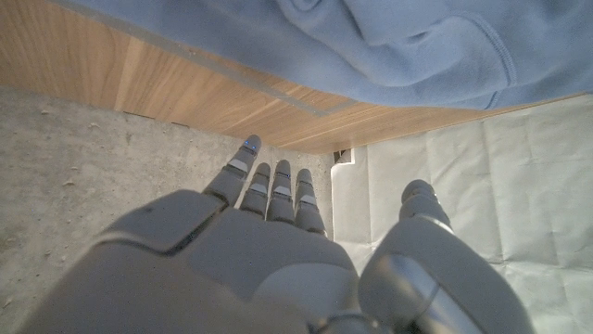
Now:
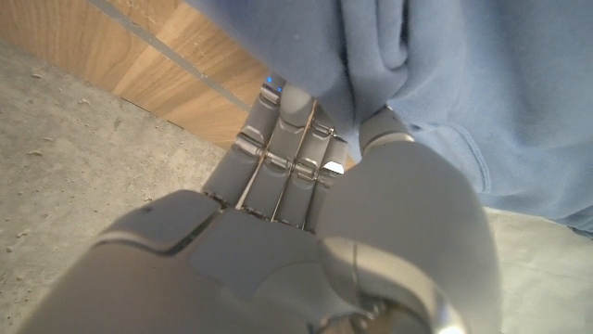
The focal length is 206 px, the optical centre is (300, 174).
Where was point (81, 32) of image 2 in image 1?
[67, 48]
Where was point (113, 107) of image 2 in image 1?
[120, 123]
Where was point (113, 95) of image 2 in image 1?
[116, 111]
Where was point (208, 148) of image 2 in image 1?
[218, 140]
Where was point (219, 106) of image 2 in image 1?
[215, 86]
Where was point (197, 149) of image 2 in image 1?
[208, 143]
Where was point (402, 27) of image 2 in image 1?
out of view
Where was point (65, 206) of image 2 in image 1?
[108, 224]
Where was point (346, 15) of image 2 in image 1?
out of view
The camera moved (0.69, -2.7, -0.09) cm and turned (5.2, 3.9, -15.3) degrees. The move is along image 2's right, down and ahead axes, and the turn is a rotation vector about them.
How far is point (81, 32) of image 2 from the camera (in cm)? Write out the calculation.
Match in image 1: (67, 48)
Lens distortion: small, but non-square pixels can throw off triangulation
Estimated depth ~ 19.9 cm
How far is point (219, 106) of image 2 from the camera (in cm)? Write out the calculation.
Match in image 1: (215, 86)
Lens distortion: small, but non-square pixels can throw off triangulation
Estimated depth ~ 27.6 cm
